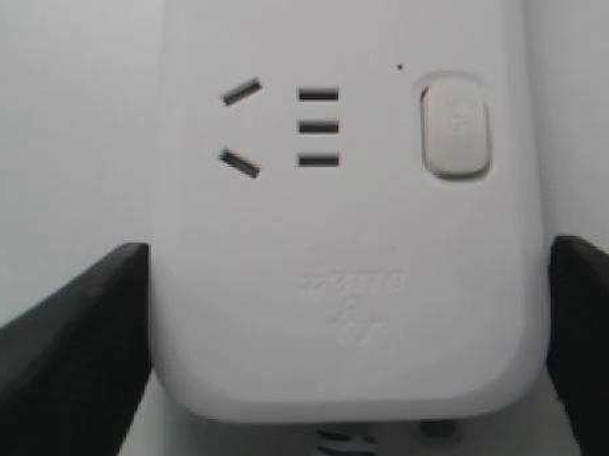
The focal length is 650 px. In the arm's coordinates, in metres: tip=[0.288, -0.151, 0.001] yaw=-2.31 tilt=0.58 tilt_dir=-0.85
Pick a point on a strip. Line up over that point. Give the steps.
Strip: pixel (346, 248)
Spot straight below the gripper: (353, 314)
Gap right in the picture: about -0.002 m
Gap up in the picture: about 0.011 m
Picture right, in the arm's axes = (cos(yaw), sin(yaw)) = (cos(-2.31), sin(-2.31)) = (-0.674, -0.739)
Picture up, in the arm's axes = (-sin(yaw), cos(yaw)) = (0.739, -0.674)
Move = gap right * picture right + gap up * picture up = -0.002 * (-0.674, -0.739) + 0.011 * (0.739, -0.674) = (0.009, -0.006) m
Goal = tip + move = (0.288, -0.151) + (0.009, -0.006) = (0.297, -0.157) m
Distance to move = sqrt(0.009^2 + (-0.006)^2) = 0.011 m
Lined up to begin with (within 0.02 m)? 0.011 < 0.02, so yes
